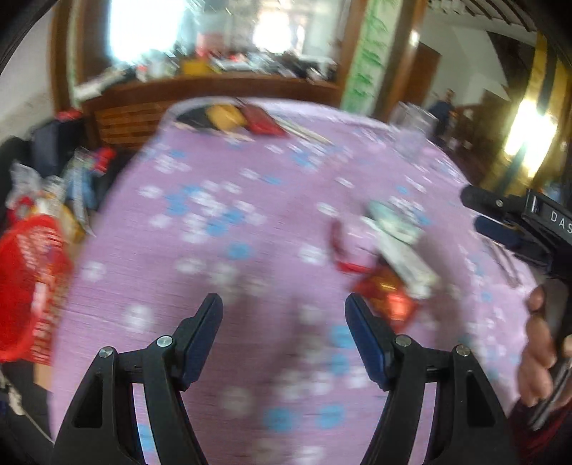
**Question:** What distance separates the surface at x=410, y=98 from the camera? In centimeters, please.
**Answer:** 337.3 centimeters.

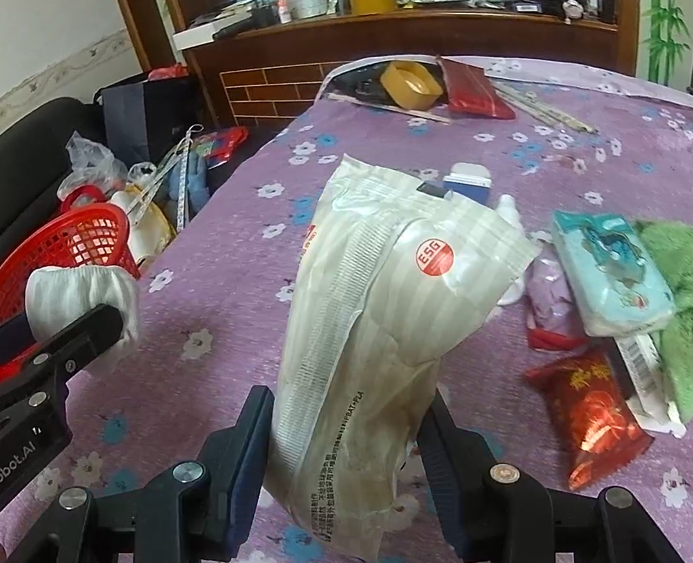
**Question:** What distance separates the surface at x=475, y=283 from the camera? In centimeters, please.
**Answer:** 8.8 centimeters.

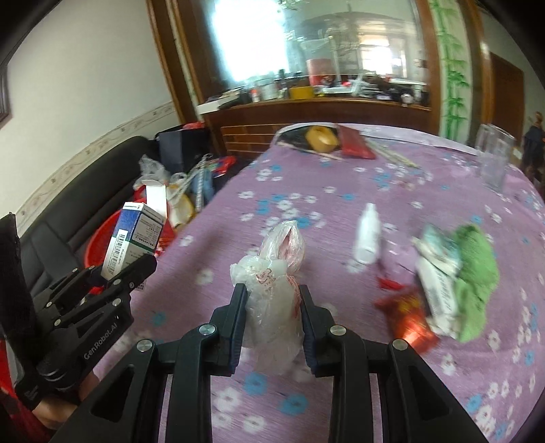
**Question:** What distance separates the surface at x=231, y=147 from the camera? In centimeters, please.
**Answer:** 115.8 centimeters.

